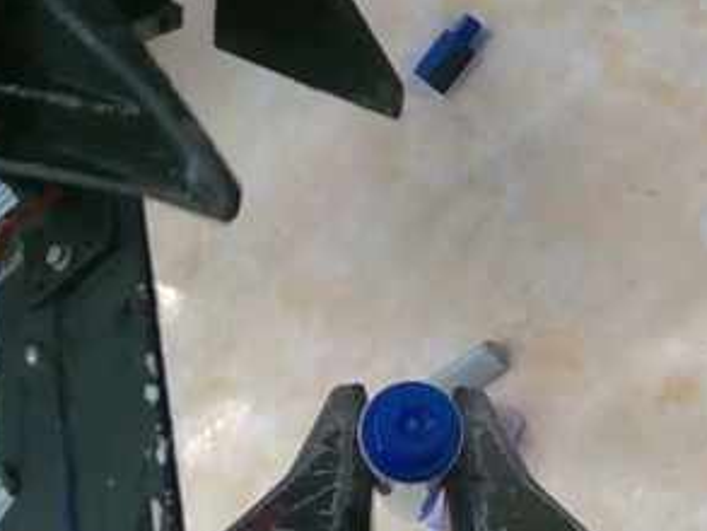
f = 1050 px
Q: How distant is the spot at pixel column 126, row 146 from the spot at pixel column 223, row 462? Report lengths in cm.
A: 18.6 cm
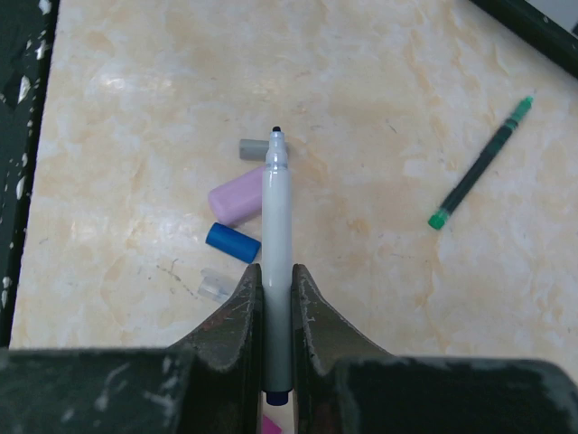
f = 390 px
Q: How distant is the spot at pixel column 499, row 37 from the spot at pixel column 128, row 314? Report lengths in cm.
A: 31.6 cm
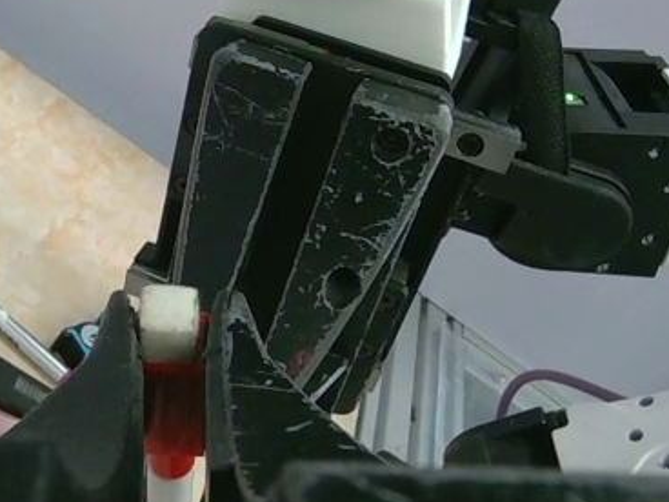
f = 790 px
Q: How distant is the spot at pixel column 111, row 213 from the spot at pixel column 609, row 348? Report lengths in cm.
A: 46.5 cm
